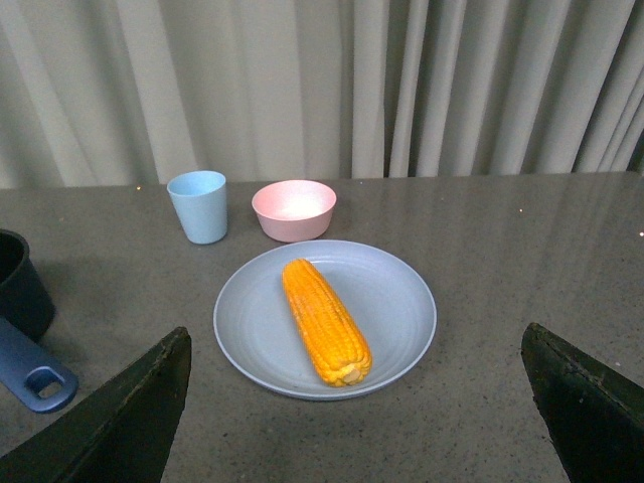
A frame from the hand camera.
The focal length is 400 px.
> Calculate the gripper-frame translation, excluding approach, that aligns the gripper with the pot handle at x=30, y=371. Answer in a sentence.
Shift 20.5 cm left and 13.8 cm down.
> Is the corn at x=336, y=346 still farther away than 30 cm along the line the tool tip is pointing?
no
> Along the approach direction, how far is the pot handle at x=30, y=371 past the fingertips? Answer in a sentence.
The pot handle at x=30, y=371 is 11.3 cm ahead.
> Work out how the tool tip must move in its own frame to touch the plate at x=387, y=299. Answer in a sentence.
It's 6.5 cm right, 20.8 cm down and 28.6 cm forward in the gripper's frame.
